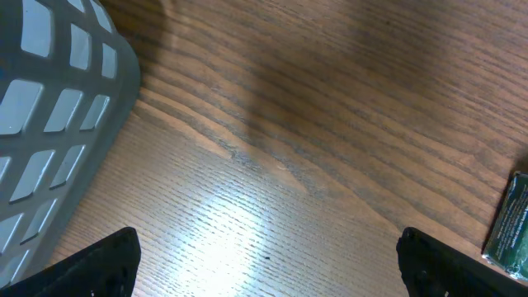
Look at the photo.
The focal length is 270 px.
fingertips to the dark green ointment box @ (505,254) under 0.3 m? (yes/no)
Yes.
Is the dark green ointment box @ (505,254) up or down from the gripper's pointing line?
Down.
